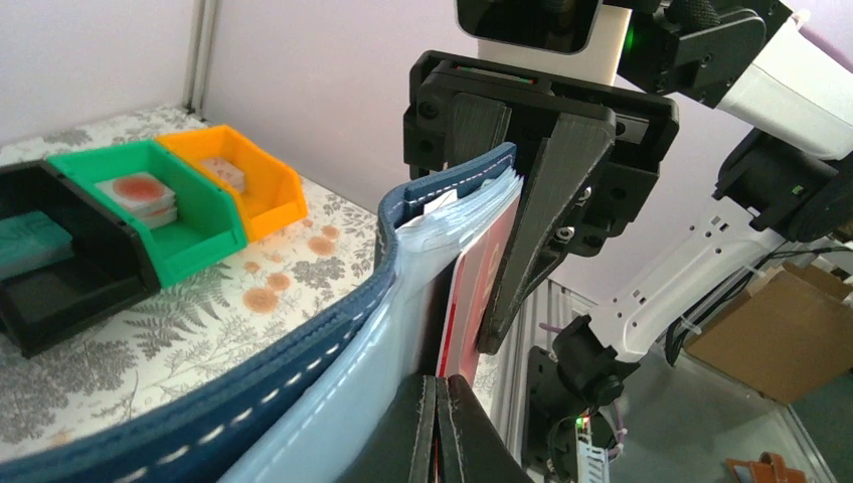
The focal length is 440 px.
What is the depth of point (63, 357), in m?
0.389
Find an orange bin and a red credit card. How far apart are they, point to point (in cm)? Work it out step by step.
Orange bin: pixel (268, 178), depth ≈ 64.5 cm
Red credit card: pixel (478, 262), depth ≈ 10.4 cm
Difference across the image ≈ 26.8 cm
Depth difference = 64.5 − 10.4 = 54.1 cm
Distance = √(difference across the image² + depth difference²) = √(26.8² + 54.1²) = 60.4 cm
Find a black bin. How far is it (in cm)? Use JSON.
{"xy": [102, 262], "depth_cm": 46.0}
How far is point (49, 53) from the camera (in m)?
0.546
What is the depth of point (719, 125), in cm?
65.0
